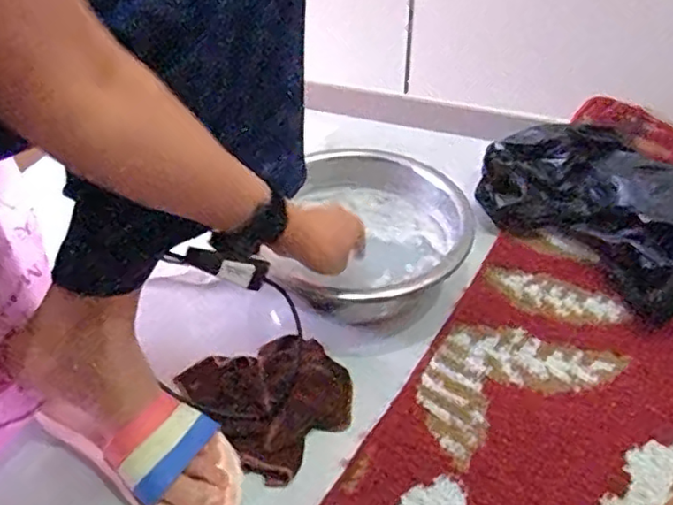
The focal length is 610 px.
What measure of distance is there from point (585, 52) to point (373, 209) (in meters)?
0.636

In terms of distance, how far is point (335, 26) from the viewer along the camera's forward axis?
1.049 m

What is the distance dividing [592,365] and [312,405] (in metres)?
0.315

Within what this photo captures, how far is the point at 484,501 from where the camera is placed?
1.921ft

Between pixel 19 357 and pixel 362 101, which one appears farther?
pixel 362 101

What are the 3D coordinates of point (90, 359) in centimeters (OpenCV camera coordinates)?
(-21.6, 9.3, 55.8)

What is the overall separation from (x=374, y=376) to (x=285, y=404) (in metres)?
0.106

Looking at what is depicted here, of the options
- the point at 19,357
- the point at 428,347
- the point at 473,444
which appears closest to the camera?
the point at 19,357

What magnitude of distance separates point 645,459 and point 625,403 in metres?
0.064

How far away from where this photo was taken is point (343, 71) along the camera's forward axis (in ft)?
3.585

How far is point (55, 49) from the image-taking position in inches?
13.27

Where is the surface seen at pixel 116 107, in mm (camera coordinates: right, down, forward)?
(-139, -92, 386)

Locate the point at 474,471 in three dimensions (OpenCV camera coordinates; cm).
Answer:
(13.3, 20.9, 60.6)

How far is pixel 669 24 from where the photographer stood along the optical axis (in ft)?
3.184

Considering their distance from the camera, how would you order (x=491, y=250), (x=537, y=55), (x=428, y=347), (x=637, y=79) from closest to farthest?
(x=428, y=347)
(x=491, y=250)
(x=637, y=79)
(x=537, y=55)

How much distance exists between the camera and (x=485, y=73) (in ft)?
4.538

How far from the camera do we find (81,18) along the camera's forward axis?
34.2 cm

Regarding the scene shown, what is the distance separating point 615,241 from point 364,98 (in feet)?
1.702

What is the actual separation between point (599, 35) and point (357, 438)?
0.901 metres

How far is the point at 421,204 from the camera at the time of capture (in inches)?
32.91

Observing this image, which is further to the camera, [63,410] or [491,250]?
[491,250]

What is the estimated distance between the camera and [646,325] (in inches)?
29.17

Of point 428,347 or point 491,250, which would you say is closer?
point 428,347
